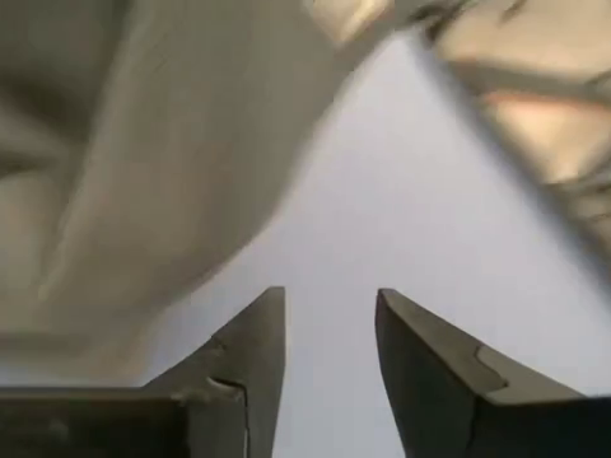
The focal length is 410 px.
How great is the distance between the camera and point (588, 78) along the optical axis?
3243mm

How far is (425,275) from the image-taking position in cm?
34.3

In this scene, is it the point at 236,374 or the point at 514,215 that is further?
the point at 514,215

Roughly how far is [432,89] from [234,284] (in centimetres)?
41.1

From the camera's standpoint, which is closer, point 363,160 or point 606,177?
point 363,160

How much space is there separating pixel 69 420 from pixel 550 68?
3785mm

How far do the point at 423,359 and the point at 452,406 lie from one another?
11 millimetres

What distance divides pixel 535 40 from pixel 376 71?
356.2cm

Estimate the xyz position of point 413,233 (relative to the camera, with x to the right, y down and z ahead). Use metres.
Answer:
(0.095, 0.004, 0.370)

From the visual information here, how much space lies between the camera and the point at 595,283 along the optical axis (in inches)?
15.84

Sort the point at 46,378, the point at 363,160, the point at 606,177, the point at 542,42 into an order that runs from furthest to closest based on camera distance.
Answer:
the point at 542,42
the point at 606,177
the point at 363,160
the point at 46,378

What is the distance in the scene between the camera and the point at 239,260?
0.979ft

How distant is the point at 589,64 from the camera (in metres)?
3.39

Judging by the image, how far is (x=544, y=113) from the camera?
2625 mm

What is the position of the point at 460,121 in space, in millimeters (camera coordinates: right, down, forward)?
(193, -135, 521)

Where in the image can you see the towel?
(115, 166)

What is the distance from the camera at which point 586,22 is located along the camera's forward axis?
3410mm

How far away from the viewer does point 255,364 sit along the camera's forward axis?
2.53 inches
